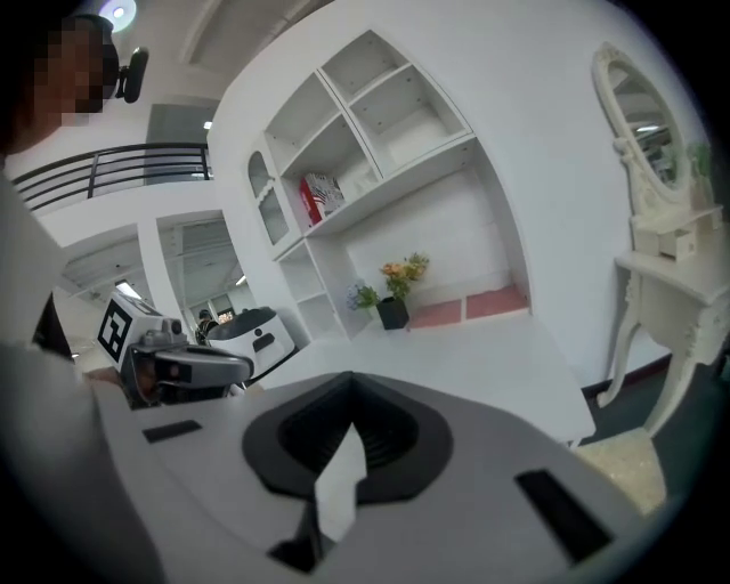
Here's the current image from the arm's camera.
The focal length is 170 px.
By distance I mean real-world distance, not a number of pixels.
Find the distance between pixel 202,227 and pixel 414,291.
112.8 inches
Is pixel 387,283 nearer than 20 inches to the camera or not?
No
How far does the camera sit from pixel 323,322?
40.4 inches
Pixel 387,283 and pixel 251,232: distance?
54.2 inches
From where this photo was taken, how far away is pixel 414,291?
31.1 inches
